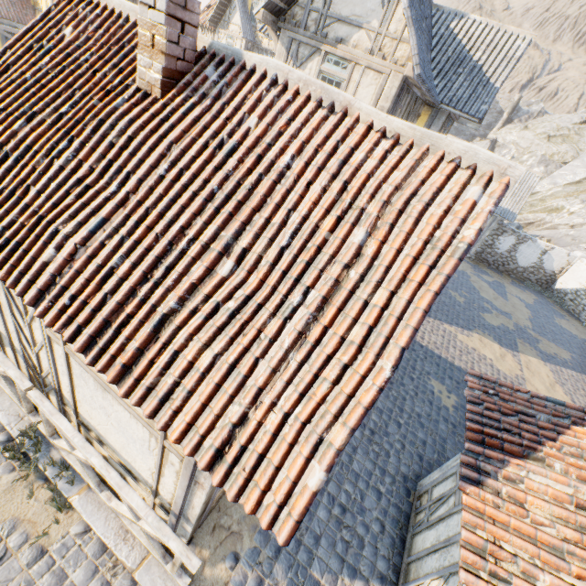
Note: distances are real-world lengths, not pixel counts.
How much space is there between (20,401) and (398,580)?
7156 millimetres

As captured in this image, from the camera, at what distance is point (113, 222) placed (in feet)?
12.1

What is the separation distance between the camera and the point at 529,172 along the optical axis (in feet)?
64.4

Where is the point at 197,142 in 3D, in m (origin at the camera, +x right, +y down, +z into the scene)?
(-1.27, -1.99, 3.88)

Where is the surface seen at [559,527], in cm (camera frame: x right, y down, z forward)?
(274, 241, 301)

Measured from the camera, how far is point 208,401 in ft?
9.46

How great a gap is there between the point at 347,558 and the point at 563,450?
3815mm

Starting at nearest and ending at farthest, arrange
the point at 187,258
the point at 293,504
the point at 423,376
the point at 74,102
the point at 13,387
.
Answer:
the point at 293,504, the point at 187,258, the point at 74,102, the point at 13,387, the point at 423,376

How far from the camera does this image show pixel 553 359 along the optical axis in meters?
13.5

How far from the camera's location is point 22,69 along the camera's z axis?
4625mm

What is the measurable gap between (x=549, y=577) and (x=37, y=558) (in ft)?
19.5

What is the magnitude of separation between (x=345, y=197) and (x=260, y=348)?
1943mm

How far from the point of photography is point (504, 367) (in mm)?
11539

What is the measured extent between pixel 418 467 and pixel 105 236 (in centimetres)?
782

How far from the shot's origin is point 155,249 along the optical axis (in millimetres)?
3473

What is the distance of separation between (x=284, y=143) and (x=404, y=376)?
314 inches

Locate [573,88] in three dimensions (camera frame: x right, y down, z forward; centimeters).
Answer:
(5950, -4339, 6212)

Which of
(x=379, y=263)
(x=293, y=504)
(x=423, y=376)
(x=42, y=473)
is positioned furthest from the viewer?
(x=423, y=376)

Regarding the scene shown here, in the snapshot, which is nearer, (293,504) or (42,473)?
(293,504)

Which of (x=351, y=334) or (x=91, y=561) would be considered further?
(x=91, y=561)

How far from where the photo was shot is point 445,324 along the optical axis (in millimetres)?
12656

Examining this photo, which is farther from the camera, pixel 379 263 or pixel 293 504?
pixel 379 263

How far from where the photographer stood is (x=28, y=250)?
12.0ft
